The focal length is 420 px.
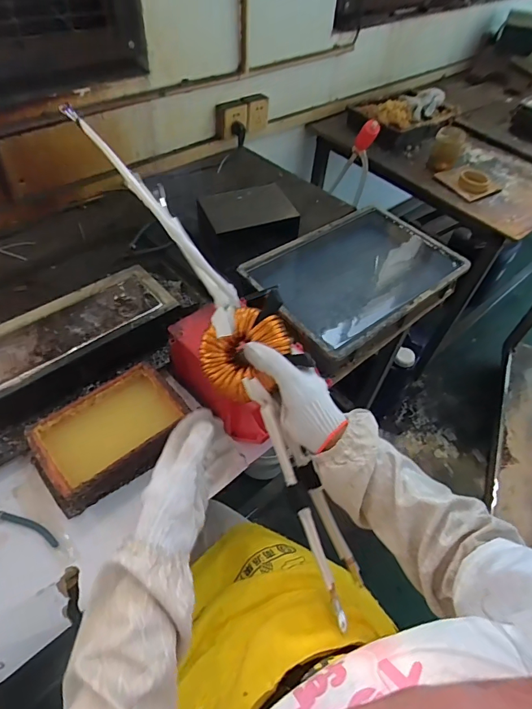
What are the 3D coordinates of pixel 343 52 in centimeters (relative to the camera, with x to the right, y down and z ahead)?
(27.6, -108.4, 148.9)

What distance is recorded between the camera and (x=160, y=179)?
3.733 ft

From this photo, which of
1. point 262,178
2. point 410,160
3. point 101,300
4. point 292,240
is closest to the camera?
point 101,300

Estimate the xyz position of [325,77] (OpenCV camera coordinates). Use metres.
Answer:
(0.215, -1.000, 1.500)

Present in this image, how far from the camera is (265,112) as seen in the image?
133.4 cm

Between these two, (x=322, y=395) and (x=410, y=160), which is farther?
(x=410, y=160)

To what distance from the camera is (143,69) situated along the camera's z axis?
3.392 feet

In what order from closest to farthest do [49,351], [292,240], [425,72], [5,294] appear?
[49,351], [5,294], [292,240], [425,72]

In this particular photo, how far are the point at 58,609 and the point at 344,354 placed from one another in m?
0.549

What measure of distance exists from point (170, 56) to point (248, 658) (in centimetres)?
125.4

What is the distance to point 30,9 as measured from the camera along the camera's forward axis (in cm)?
83.2

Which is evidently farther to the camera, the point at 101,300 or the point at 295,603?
the point at 101,300

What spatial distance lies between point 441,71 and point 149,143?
67.73 inches

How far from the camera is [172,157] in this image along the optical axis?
1.263m

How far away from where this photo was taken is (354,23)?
57.33 inches

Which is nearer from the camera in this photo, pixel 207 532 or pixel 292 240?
pixel 207 532

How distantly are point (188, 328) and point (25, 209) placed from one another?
668mm

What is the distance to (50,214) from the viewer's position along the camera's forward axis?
3.466 feet

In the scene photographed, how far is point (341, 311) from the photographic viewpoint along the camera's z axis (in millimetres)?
814

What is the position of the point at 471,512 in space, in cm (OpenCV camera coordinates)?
(19.9, 15.3, 40.2)

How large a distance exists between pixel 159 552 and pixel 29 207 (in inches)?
38.62

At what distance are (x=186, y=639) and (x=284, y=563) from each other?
257mm

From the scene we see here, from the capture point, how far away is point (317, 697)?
27.4 centimetres
